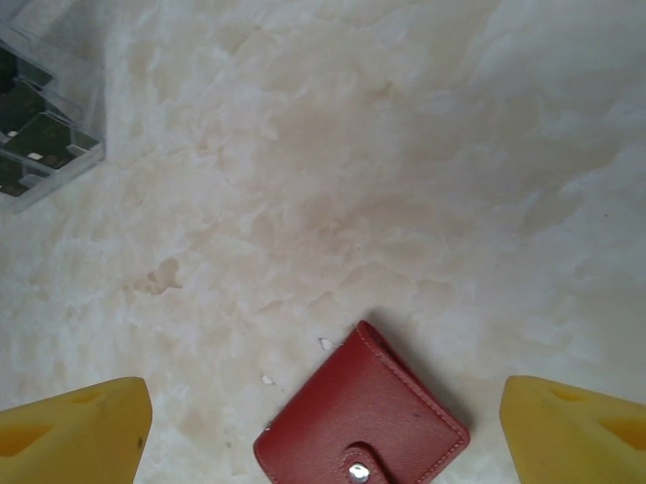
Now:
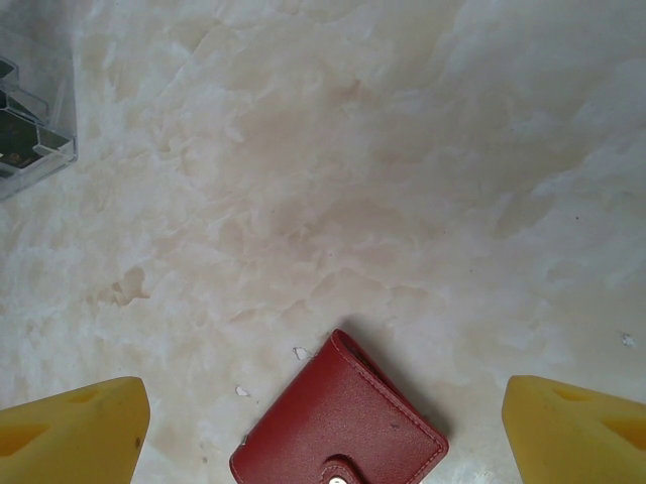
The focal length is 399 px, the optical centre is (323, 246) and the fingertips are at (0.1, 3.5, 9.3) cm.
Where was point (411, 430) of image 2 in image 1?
[433, 420]
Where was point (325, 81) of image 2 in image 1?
[359, 82]
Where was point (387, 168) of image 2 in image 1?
[416, 166]
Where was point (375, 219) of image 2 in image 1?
[404, 214]
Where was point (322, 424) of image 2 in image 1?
[345, 411]
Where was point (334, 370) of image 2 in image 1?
[358, 360]
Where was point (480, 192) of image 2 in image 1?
[508, 189]
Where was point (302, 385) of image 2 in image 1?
[326, 373]
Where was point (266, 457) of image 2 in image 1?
[288, 443]
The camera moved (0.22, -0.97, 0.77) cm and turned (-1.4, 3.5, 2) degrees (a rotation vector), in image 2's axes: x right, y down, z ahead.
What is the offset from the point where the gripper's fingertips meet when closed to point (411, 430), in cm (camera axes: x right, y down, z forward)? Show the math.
In image 1: (433, 420)
Lens distortion: small
Corrected for the turn = (433, 420) rotated by (1.4, -3.5, -2) degrees = (412, 403)
Shift in y = 403 − 430 = -27 px
Pixels from centre = 403 − 246 = 157 px
Depth = (focal length × move down − pixels from centre × move ahead) / shift = (399 × (-0.97) − 157 × 0.77) / (-27) = (-387.03 − 120.89) / (-27) = -507.92 / (-27) = 18.8 cm
Right of the camera = (x − centre x) × depth / focal length = (411 − 323) × 18.8 / 399 = 4.1 cm
Down from the camera = (y − centre y) × depth / focal length = (430 − 246) × 18.8 / 399 = 8.7 cm
Offset = (right, down, depth) − fingertips = (4.1, 8.7, 18.8) − (0.1, 3.5, 9.3) = (4.0, 5.2, 9.5) cm
Between the fingers? no
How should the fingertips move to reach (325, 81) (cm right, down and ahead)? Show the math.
In image 1: (359, 82)
Lens distortion: small
Corrected for the turn = (359, 82) rotated by (1.4, -3.5, -2) degrees = (329, 70)
Shift in y = 70 − 81 = -11 px
Pixels from centre = 70 − 246 = -176 px
Depth = (focal length × move down − pixels from centre × move ahead) / shift = (399 × (-0.97) − (-176) × 0.77) / (-11) = (-387.03 − (-135.52)) / (-11) = -251.51 / (-11) = 22.9 cm
Right of the camera = (x − centre x) × depth / focal length = (325 − 323) × 22.9 / 399 = 0.1 cm
Down from the camera = (y − centre y) × depth / focal length = (81 − 246) × 22.9 / 399 = -9.5 cm
Offset = (right, down, depth) − fingertips = (0.1, -9.5, 22.9) − (0.1, 3.5, 9.3) = (0.0, -13.0, 13.6) cm
Between the fingers? no
